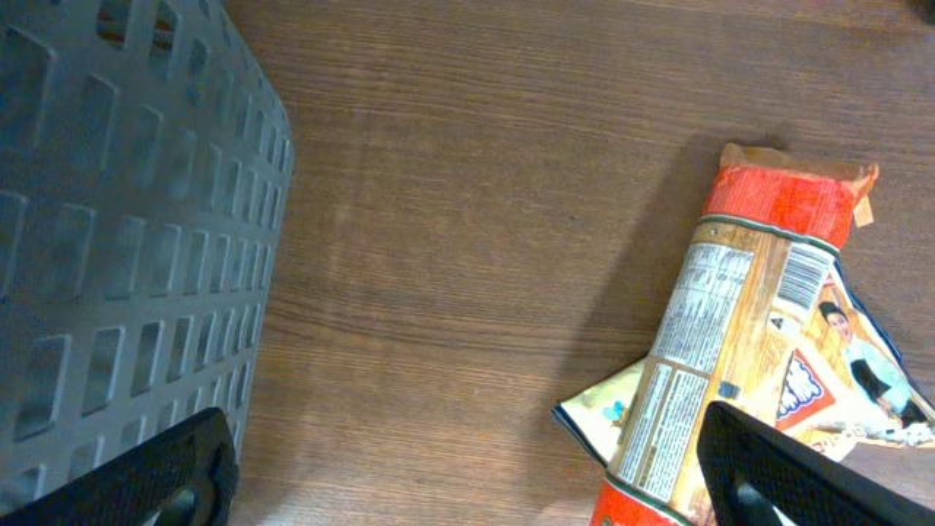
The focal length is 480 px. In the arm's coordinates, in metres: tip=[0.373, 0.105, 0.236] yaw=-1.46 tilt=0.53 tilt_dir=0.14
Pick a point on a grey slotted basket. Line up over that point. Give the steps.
Grey slotted basket: at (148, 146)
Spot straight below the gripper: (472, 336)
Error right in the image ≈ -0.123 m
Error up in the image ≈ 0.082 m
Image right, in the arm's axes = (cos(yaw), sin(yaw)) = (cos(-1.46), sin(-1.46)) = (0.111, -0.994)
Image up, in the arm's axes = (-sin(yaw), cos(yaw)) = (0.994, 0.111)
Move = error right × image right + error up × image up = -0.123 × (0.111, -0.994) + 0.082 × (0.994, 0.111) = (0.068, 0.131) m
Target = tip + move = (0.373, 0.105) + (0.068, 0.131) = (0.441, 0.236) m
Length of the move = √(0.068² + 0.131²) = 0.148 m
Lined up before moving (within 0.02 m)? 0.148 ≥ 0.02, so no
